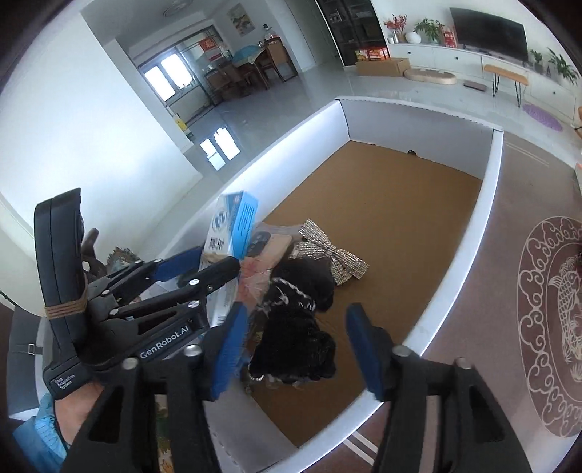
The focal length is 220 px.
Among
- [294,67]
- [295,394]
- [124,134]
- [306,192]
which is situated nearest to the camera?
[295,394]

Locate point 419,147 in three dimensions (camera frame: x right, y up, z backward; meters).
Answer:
(0.212, 0.174, -0.312)

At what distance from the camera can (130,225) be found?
1741 mm

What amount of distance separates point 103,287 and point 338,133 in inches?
17.49

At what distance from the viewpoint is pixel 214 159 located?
2261 mm

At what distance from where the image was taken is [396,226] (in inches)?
10.39

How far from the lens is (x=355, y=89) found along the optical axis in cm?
197.7

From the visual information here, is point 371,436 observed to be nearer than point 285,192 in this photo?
Yes

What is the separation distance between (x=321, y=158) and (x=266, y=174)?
0.12 meters

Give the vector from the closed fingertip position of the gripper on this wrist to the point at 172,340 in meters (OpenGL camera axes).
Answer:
(-0.066, -0.012, 0.029)

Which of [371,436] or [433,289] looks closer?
[371,436]

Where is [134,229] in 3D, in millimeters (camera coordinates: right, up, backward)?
(-1582, 198, -1798)

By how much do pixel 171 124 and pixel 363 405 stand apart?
3455 mm

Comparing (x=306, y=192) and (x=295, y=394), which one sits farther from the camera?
(x=306, y=192)

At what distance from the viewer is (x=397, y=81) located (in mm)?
1784

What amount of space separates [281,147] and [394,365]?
34.4 cm

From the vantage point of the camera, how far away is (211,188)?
6.225ft

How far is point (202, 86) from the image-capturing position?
3.62 metres

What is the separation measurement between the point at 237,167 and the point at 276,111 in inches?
42.10

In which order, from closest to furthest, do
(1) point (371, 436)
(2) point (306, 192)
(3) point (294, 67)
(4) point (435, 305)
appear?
1. (4) point (435, 305)
2. (1) point (371, 436)
3. (2) point (306, 192)
4. (3) point (294, 67)

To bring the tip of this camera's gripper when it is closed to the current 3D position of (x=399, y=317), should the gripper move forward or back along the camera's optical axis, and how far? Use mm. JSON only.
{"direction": "forward", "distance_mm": 74}

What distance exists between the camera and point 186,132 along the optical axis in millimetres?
3244

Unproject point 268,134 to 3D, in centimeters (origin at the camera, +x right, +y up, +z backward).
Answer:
(-25.8, 115.3, -202.1)

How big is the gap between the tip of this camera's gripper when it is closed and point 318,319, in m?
0.12

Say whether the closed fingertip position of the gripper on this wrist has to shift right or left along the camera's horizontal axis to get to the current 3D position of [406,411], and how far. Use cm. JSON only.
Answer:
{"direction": "right", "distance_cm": 3.0}

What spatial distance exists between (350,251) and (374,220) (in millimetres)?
57

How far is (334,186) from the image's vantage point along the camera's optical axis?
347 mm
